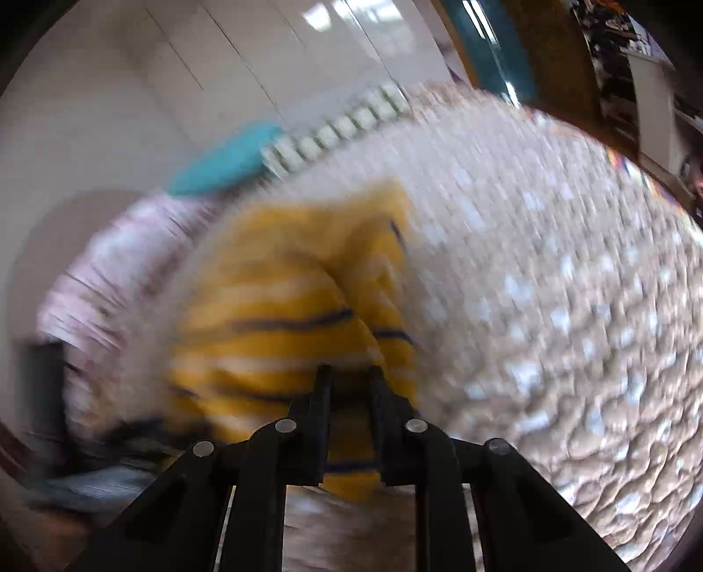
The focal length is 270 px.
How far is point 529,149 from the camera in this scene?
0.790ft

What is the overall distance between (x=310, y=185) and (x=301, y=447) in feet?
1.691

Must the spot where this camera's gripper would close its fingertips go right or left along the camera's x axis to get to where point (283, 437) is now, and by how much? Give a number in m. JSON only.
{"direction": "left", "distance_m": 0.020}

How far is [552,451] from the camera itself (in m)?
0.082

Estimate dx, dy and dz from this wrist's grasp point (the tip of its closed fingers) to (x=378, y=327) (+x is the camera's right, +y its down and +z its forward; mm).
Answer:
(17, -22, 25)

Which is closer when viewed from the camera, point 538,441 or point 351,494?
point 538,441

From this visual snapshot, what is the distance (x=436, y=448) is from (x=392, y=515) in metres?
0.072

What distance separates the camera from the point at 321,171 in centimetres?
53.0

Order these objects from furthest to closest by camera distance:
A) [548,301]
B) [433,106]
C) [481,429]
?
[433,106] → [548,301] → [481,429]

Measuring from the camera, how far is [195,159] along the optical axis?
191.2 cm

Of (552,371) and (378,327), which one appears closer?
(552,371)

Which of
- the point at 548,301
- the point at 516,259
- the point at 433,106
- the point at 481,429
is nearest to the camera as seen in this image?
the point at 481,429

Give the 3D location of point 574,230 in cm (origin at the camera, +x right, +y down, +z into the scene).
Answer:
(17.3, -5.5, 14.6)

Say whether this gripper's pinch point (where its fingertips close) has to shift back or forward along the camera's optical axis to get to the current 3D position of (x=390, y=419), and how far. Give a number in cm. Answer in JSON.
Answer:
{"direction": "back", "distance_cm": 4.5}

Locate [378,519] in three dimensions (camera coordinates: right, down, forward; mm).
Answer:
(16, 108, 101)

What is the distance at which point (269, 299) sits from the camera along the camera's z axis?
161 mm

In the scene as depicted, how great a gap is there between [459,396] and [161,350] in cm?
43.4

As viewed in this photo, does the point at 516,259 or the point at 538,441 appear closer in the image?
the point at 538,441

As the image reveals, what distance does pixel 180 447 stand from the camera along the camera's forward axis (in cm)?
13.0

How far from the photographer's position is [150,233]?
589 mm

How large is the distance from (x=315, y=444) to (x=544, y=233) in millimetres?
206

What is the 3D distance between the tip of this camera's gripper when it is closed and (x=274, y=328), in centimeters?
5.3

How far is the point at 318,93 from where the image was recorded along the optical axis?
1535 mm

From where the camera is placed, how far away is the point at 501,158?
256 millimetres

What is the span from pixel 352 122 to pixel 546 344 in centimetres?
65.2

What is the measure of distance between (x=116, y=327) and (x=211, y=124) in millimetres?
2018

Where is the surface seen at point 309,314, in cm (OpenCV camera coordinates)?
(-2.1, 0.7, 14.9)
